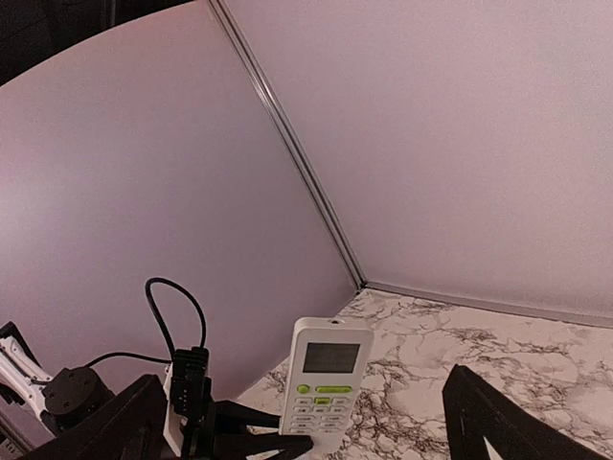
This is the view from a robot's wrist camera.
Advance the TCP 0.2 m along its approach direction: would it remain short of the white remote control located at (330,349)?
no
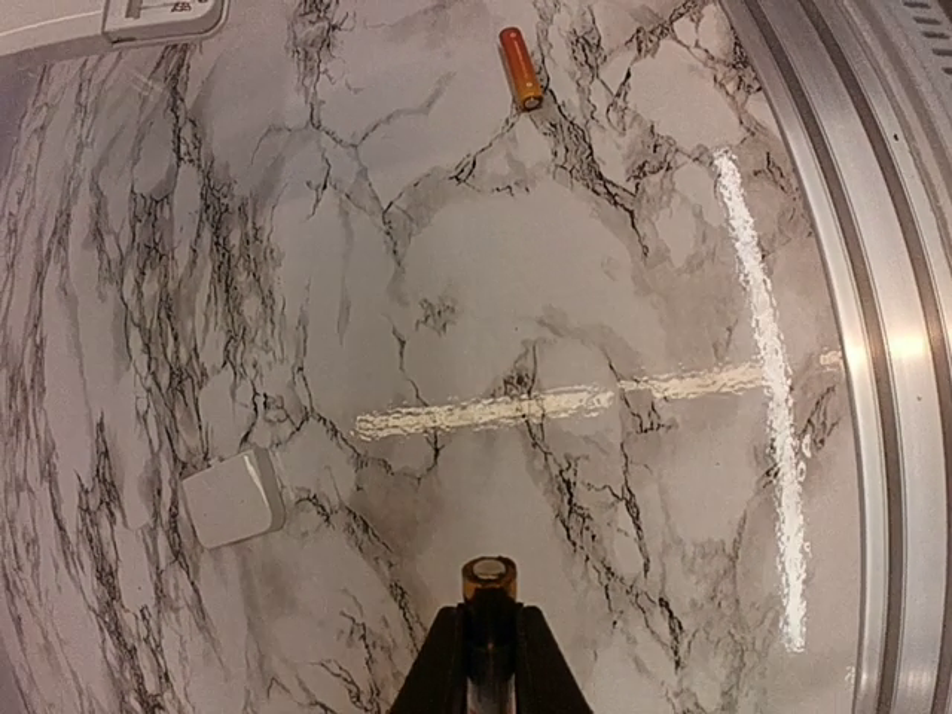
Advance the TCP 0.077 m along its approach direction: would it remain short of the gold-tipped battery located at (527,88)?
yes
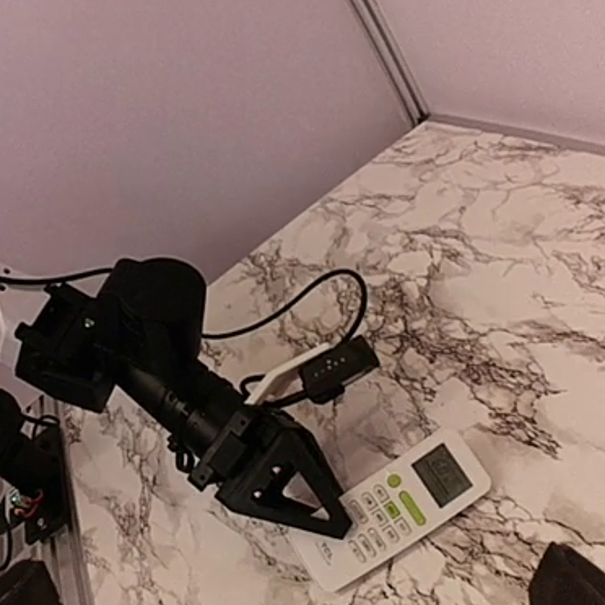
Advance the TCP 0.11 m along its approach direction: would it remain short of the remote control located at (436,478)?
yes
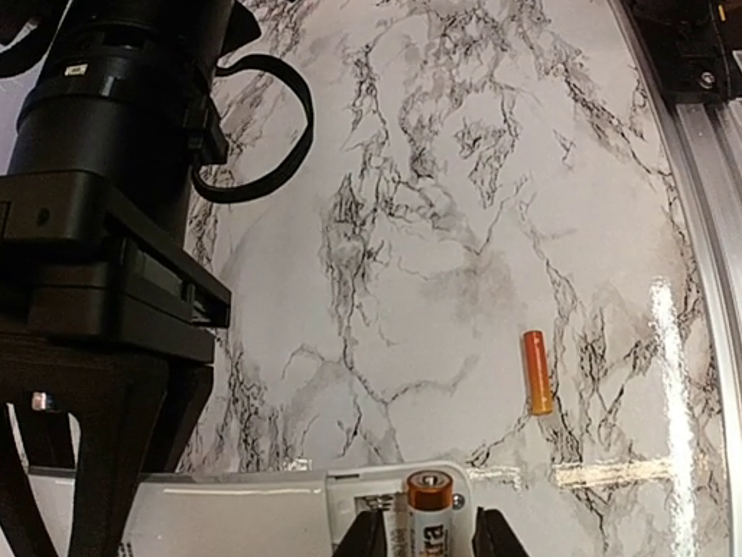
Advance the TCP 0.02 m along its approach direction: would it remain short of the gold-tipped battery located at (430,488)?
no
